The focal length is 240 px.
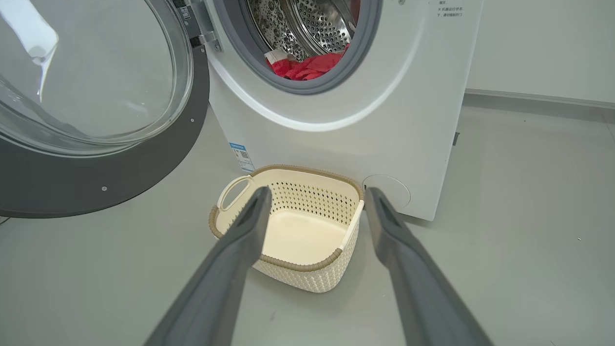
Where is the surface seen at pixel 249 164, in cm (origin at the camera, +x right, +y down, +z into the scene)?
(-17.2, -2.5, 71.9)

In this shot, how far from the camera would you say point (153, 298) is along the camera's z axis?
50.8cm

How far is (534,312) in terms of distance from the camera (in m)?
0.370

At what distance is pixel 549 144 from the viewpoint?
679 millimetres

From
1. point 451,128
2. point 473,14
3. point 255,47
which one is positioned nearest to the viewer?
point 473,14

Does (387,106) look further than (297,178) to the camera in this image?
No

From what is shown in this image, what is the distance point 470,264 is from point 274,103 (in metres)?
0.526

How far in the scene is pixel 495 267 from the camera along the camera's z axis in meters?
0.442

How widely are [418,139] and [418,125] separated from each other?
2.4cm

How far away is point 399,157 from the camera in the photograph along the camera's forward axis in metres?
0.458

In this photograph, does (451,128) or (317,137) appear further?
(317,137)

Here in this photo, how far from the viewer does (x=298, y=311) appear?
44.2cm

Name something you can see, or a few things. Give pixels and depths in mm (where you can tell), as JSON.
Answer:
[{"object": "open door", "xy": [93, 187]}, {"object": "skirting strip", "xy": [542, 99], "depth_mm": 780}, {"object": "basket", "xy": [308, 170], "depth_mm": 555}]

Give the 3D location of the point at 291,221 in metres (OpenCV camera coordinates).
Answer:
(-0.043, 0.125, 0.618)

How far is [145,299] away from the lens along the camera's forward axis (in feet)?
1.671

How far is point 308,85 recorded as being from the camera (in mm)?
473

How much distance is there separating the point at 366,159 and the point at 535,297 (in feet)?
1.264

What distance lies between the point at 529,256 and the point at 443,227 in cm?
15.9
